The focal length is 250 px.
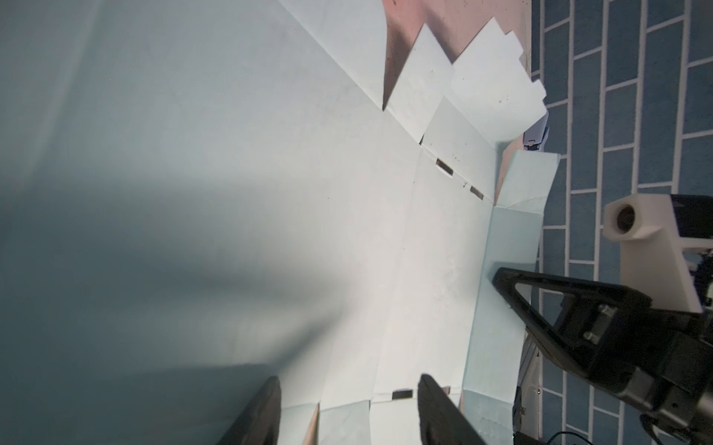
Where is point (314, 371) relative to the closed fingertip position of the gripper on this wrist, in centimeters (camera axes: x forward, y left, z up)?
(1.7, 1.3, -0.2)

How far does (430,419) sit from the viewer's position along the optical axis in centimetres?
7.7

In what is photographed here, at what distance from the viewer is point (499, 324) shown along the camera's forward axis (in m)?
0.215

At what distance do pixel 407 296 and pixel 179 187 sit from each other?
13.0cm

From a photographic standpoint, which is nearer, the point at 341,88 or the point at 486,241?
the point at 341,88

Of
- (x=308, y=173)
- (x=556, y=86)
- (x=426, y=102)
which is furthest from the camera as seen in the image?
(x=556, y=86)

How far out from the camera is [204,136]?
8.1 centimetres

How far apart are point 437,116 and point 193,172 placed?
0.514ft

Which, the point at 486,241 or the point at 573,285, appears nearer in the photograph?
the point at 573,285

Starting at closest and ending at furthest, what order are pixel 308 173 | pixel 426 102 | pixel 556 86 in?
pixel 308 173, pixel 426 102, pixel 556 86

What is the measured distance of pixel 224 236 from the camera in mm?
86

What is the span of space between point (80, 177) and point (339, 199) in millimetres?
84

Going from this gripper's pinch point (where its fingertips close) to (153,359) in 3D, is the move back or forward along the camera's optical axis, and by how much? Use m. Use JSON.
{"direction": "back", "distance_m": 0.021}

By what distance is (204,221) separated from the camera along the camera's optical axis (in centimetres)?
8.1

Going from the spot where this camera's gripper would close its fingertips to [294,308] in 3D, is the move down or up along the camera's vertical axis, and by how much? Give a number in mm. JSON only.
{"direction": "up", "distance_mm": 25}

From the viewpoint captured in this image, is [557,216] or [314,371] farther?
[557,216]

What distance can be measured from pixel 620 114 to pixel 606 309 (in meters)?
0.449

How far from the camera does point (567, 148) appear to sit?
47.6cm

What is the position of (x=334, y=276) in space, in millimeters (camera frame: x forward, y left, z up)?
(117, 6, -15)

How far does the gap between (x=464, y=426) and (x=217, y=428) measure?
0.260 ft

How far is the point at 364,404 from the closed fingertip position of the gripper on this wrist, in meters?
0.050

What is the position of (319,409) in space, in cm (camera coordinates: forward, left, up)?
(11.4, 1.2, -7.1)

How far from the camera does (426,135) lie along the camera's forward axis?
6.46 inches

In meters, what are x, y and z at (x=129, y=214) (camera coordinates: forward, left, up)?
(0.069, 0.060, 0.008)

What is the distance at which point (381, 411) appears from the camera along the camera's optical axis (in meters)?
0.143

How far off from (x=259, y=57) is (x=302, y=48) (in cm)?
2.2

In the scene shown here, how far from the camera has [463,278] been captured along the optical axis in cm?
20.5
